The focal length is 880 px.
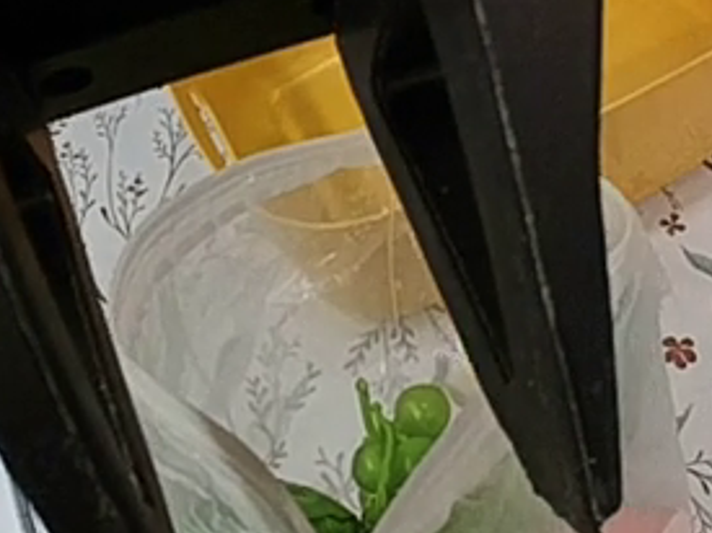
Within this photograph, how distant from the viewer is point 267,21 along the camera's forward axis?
122 millimetres

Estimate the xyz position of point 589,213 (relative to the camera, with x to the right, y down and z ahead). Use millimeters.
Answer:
(21, -5, 78)

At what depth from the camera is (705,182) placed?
16.94 inches

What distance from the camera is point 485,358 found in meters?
0.104

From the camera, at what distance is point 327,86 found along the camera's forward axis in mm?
496

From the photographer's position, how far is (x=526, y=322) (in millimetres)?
85

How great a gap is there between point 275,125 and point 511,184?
1.375 feet

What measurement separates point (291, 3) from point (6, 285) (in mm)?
68

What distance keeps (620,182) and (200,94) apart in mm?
204

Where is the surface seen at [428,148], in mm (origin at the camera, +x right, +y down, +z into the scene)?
(9, -15, 112)

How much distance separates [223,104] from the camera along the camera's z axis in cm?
44.7

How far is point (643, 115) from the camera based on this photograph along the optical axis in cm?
33.8

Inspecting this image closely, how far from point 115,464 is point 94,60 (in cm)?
6.2

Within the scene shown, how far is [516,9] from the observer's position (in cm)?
7.4

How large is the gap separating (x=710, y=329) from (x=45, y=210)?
1.167 feet

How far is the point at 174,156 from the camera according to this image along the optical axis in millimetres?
503

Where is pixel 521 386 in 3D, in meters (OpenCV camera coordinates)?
(0.018, 0.013, 0.094)
